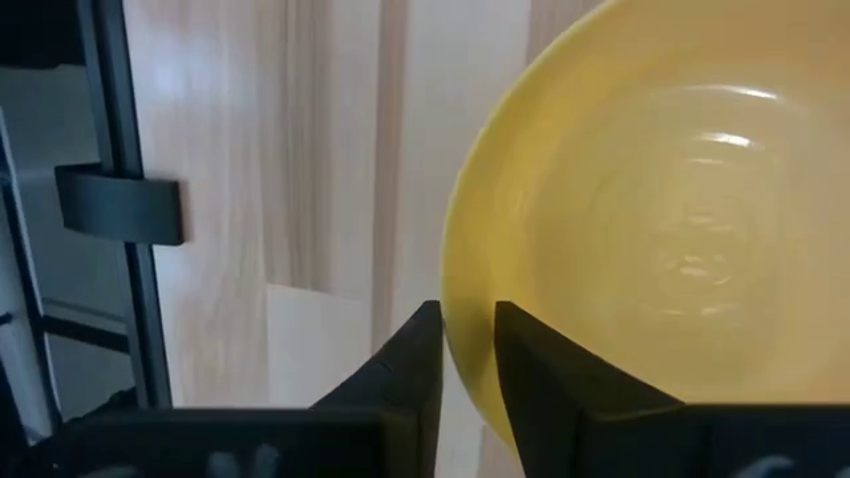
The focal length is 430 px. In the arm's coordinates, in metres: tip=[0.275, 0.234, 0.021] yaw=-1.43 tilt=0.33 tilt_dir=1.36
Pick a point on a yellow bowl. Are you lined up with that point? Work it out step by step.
Yellow bowl: pixel (651, 214)
Spot straight below the gripper: (468, 314)
Offset right in the picture ≈ 0.042 m
Offset up in the picture ≈ 0.024 m
Picture right, in the arm's axes = (cos(yaw), sin(yaw)) = (cos(-1.43), sin(-1.43)) = (0.140, -0.990)
Picture up, in the arm's axes = (-sin(yaw), cos(yaw)) = (0.990, 0.140)
Move = offset right · picture right + offset up · picture up = 0.042 · (0.140, -0.990) + 0.024 · (0.990, 0.140) = (0.030, -0.038) m
Target = tip + move = (0.275, 0.234) + (0.030, -0.038) = (0.305, 0.196) m
Length of the move = √(0.030² + (-0.038)²) = 0.048 m
Lined up (within 0.02 m)? 0.048 ≥ 0.02, so no
